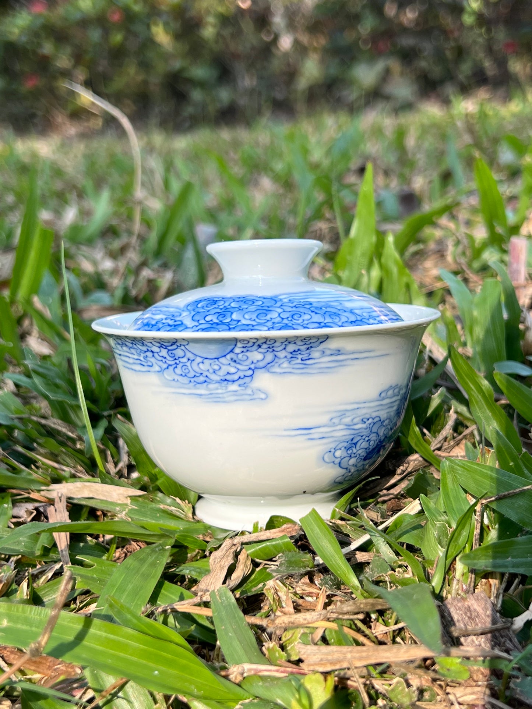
Comparing the wood chip @ <374, 655> with the gaiwan lid, the object at greater depth is the gaiwan lid.
Relative to the camera, the bowl rim sits at a depth of 27 centimeters.
Of the pair point <20, 481> and point <179, 394>, the one farther out is point <20, 481>.
From the viewpoint of this photo, the white porcelain bowl is 28 centimeters away.
The bowl rim @ <227, 334> and the wood chip @ <374, 655> sit about 9 centimeters from each other.
The bowl foot ring lies at roughly 31 centimeters from the camera.
Looking through the camera, point <63, 395> is about 37 centimeters away.
Measured in 3D, the distance from the gaiwan lid @ <265, 294> to the white porcelain bowl @ <266, 387> is 3 centimeters.
